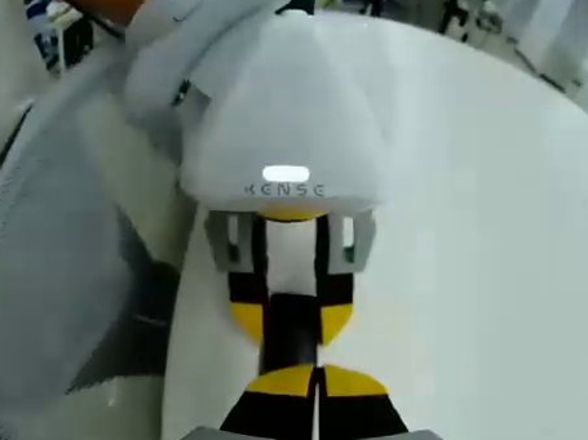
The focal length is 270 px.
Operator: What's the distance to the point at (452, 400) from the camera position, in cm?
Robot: Its depth is about 16.4 cm.
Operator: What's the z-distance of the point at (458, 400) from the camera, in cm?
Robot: 16.4 cm or so.
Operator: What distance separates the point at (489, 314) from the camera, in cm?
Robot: 19.9 cm or so.
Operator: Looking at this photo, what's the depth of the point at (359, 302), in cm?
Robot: The camera is 20.8 cm from the point at (359, 302).
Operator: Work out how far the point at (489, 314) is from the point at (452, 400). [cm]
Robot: Straight line: 8.9 cm.
